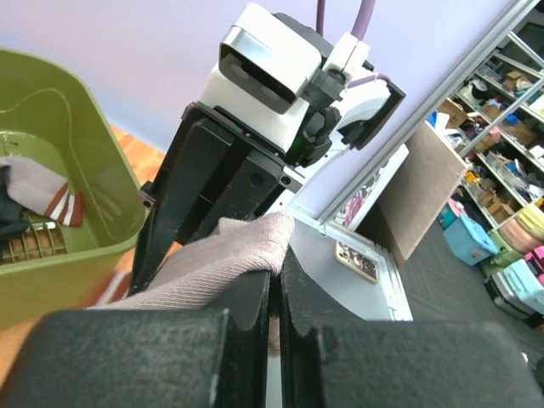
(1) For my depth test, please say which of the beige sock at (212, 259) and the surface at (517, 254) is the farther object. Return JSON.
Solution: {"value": "surface at (517, 254)"}
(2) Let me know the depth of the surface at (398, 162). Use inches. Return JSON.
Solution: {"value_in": 37.8}
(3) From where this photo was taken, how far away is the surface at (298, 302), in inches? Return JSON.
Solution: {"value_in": 3.3}
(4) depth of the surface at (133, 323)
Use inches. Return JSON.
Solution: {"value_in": 1.3}
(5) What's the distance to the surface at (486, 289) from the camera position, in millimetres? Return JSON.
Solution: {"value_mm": 3395}
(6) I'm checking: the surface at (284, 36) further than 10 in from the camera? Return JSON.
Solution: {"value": false}
